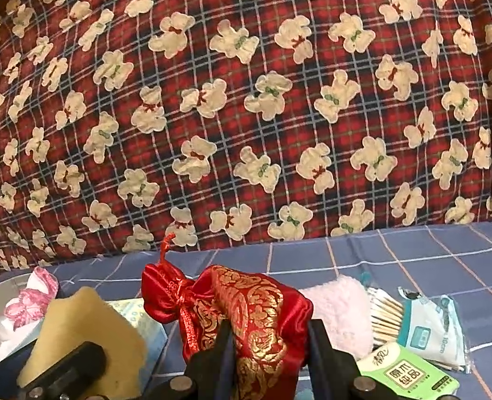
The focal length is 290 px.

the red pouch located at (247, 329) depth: 3.9 in.
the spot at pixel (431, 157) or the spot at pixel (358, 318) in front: The spot at pixel (358, 318).
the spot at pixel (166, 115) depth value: 16.7 in.
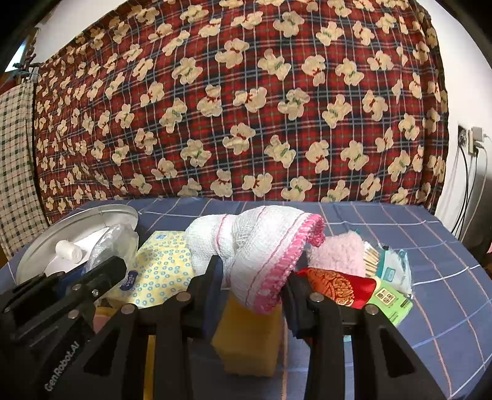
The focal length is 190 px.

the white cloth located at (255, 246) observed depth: 3.6 in.
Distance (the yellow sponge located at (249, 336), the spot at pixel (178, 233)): 6.3 in.
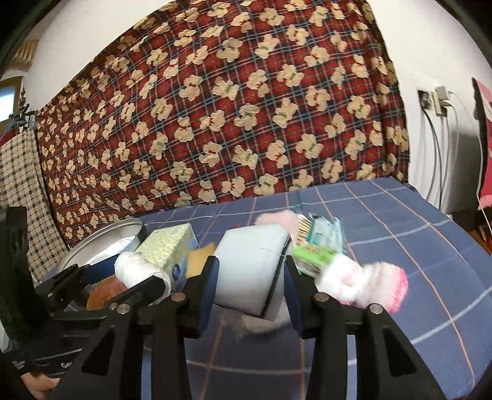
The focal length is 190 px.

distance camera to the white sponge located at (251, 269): 4.0 in.
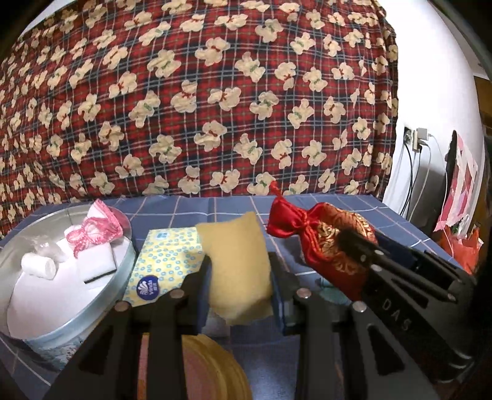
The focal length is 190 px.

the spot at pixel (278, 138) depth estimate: 17.3 in.
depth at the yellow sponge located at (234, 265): 4.0 in.
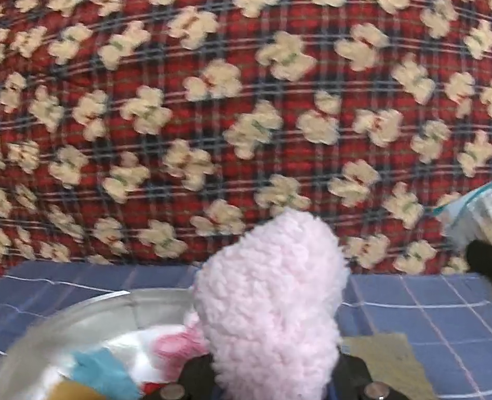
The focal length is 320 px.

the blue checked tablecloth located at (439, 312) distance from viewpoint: 14.4 in.
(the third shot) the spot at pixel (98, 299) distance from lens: 6.8 in.
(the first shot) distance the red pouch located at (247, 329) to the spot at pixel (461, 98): 20.0 in.
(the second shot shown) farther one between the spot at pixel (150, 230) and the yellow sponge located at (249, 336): The spot at pixel (150, 230).
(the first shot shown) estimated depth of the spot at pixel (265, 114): 16.7 in.
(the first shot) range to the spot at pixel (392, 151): 16.2 in.
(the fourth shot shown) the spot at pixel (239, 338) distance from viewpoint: 5.8 in.
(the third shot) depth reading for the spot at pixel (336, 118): 16.9 in.
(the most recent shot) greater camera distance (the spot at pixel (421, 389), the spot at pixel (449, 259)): The spot at pixel (449, 259).
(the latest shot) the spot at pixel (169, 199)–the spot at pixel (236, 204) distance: 3.9 in.
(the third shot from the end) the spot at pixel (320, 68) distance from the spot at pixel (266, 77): 6.1 in.
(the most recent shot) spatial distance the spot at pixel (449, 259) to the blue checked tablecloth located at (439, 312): 6.3 in.
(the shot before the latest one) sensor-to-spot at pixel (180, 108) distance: 13.9 in.
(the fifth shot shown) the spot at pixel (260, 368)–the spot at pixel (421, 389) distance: 7.3 in.
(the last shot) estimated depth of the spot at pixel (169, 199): 18.3 in.
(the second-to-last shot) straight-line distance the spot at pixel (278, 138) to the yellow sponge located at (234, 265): 16.1 in.
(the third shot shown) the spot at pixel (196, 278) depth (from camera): 3.6 in.
